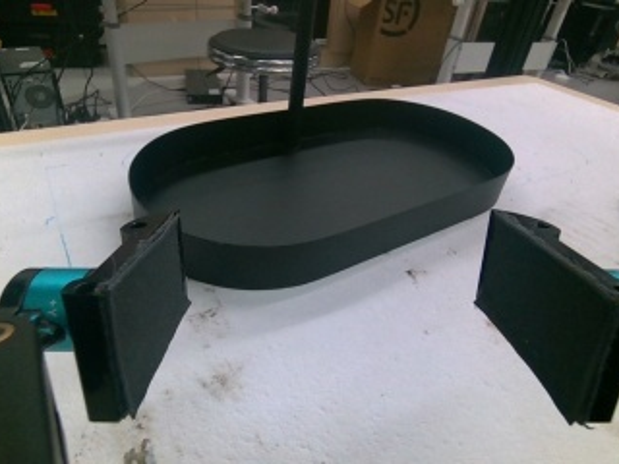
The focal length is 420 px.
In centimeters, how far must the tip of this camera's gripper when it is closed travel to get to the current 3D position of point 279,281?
11.7

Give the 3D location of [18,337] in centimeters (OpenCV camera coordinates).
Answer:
(-4.2, 1.5, 5.9)

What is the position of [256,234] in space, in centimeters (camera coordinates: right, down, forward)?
(-3.4, 0.2, 26.3)

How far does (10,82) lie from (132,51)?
0.46 m

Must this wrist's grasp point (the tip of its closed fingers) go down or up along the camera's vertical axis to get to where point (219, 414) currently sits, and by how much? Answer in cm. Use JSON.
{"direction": "down", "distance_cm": 6.6}

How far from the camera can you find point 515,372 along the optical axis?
0.20 meters

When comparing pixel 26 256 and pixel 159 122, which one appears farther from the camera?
pixel 159 122

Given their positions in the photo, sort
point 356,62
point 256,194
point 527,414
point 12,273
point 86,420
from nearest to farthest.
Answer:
1. point 86,420
2. point 527,414
3. point 12,273
4. point 256,194
5. point 356,62

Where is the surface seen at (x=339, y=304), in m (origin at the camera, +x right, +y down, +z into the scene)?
(0.016, 0.039, 0.225)

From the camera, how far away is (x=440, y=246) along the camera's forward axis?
0.919ft

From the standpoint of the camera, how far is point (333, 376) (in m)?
0.19

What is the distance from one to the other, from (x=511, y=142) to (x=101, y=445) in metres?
0.45

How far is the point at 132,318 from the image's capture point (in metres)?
0.08

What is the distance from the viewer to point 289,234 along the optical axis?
26.7 cm

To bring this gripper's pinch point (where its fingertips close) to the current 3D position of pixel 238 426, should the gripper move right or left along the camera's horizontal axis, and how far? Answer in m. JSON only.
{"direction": "left", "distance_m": 0.034}

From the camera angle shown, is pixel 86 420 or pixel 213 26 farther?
pixel 213 26

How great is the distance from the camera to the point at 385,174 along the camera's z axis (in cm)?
34.5

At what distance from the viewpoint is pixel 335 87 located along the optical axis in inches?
92.28

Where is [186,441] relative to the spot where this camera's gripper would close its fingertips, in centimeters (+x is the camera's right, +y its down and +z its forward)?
(-5.3, 7.2, 4.4)

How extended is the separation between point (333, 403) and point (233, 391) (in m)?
0.04

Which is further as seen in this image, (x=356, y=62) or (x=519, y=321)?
(x=356, y=62)

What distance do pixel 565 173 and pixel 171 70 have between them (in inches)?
85.22

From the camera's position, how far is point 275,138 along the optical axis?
13.93 inches

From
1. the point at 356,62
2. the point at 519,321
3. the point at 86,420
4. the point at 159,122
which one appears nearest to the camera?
the point at 519,321

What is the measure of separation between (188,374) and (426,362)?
11.0 centimetres

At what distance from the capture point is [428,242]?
28.1 cm

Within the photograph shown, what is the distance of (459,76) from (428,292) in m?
1.86
